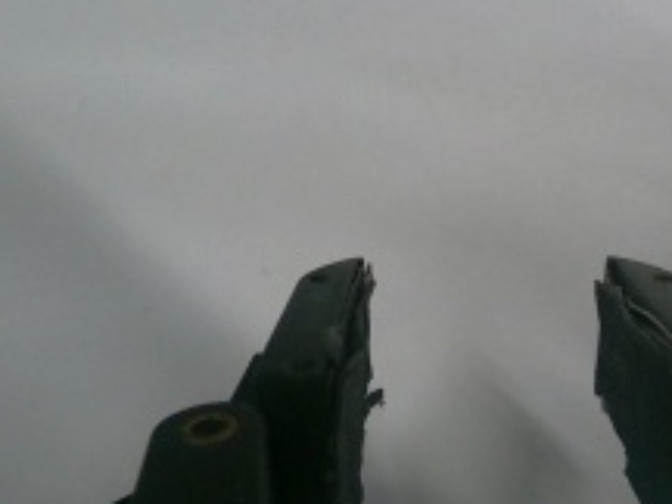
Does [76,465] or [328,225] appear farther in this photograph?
[328,225]

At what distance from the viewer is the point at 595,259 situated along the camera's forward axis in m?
0.147

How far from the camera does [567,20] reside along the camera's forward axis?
0.215 m

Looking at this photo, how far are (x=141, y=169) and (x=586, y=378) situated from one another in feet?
0.388

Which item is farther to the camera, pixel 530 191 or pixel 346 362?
pixel 530 191

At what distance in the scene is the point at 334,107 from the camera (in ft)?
0.624

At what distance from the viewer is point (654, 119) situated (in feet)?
0.585

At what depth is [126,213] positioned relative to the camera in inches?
6.60

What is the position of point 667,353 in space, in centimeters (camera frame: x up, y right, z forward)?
(-1.2, 3.9, 7.5)

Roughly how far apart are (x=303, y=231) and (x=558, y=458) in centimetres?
7.6

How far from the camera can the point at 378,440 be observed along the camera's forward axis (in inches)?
4.83

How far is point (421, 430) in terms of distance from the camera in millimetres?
123

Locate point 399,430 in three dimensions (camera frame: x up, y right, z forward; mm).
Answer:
(-33, 12, 124)

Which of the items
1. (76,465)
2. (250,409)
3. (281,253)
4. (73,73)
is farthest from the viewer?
(73,73)

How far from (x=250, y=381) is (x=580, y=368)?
78 millimetres

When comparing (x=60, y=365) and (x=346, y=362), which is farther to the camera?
(x=60, y=365)

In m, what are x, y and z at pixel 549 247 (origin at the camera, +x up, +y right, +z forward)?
(0.001, 0.049, 0.150)

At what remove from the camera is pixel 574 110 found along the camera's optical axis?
18.3 centimetres

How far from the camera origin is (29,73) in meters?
0.210

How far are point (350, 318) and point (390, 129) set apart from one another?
0.351ft

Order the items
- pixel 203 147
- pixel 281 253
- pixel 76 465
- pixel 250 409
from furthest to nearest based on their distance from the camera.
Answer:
pixel 203 147 → pixel 281 253 → pixel 76 465 → pixel 250 409

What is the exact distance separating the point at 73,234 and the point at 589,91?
0.464 ft

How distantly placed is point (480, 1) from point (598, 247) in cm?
11.3
